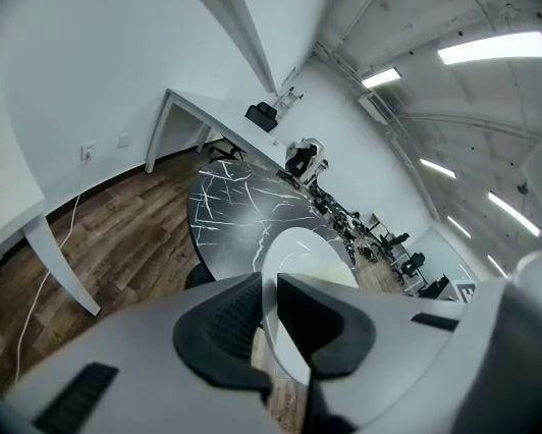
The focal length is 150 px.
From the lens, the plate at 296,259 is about 14.4 cm away.
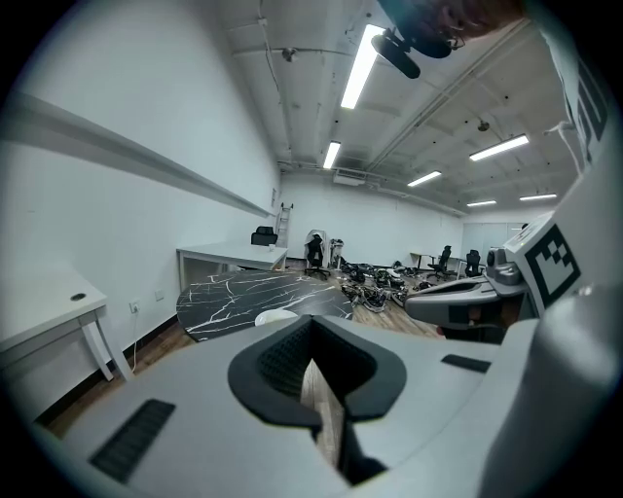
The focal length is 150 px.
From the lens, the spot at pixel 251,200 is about 258.5 cm away.
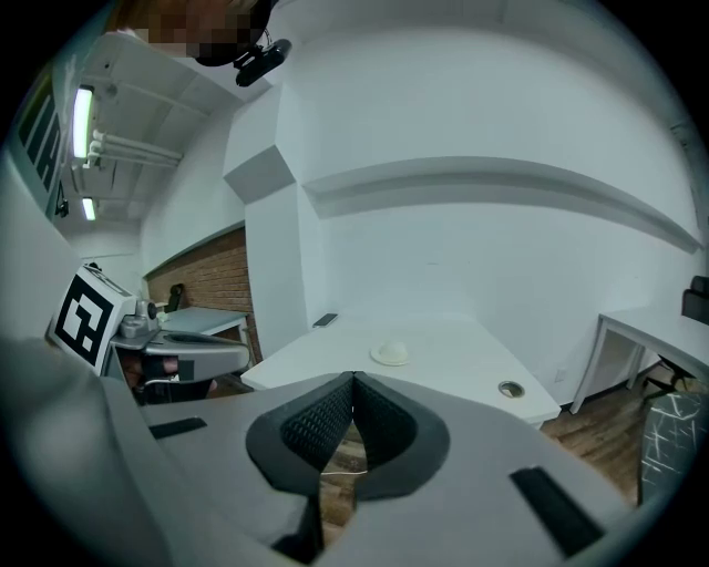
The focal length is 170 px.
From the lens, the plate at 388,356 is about 48.6 cm away.
